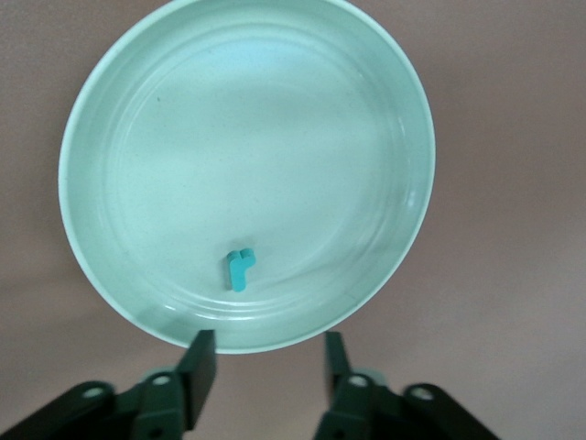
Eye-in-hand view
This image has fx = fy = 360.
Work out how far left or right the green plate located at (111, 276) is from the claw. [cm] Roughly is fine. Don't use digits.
eight centimetres to the left
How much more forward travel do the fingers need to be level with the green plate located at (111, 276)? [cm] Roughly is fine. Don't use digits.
two centimetres
